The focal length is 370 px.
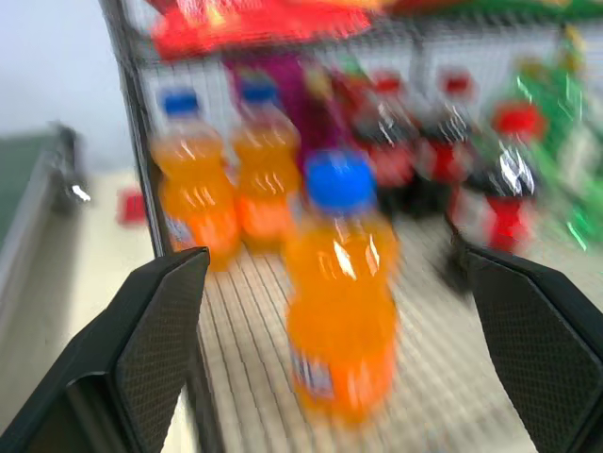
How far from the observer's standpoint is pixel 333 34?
15.2 centimetres

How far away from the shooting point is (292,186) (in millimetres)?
342

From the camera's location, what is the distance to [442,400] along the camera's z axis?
0.24 m

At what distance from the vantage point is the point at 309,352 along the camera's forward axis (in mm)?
197

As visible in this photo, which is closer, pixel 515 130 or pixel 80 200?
pixel 515 130

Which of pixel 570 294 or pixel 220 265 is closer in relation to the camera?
pixel 570 294

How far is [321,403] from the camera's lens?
219mm

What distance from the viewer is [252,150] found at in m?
0.32

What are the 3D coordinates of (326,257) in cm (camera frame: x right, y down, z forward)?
(1.1, 1.3, 16.9)

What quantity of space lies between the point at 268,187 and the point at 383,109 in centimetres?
13.9

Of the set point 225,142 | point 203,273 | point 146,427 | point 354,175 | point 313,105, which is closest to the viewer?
point 146,427

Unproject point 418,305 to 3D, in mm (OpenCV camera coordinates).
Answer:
(98, 65, 313)

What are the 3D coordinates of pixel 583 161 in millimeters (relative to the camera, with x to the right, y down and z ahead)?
(298, -70, 390)

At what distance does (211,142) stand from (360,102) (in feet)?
0.53

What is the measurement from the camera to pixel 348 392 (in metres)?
0.20

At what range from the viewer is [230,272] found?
0.35 m

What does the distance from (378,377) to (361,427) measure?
0.05 metres

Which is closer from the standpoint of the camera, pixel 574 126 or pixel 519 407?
pixel 519 407

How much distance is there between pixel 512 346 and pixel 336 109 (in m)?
0.37

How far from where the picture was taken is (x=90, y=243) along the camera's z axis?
40.5cm

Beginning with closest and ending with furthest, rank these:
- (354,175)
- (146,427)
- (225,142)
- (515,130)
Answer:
(146,427) < (354,175) < (515,130) < (225,142)

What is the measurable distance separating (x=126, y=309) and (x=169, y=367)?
0.052 feet

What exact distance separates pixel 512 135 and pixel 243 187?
0.22 metres
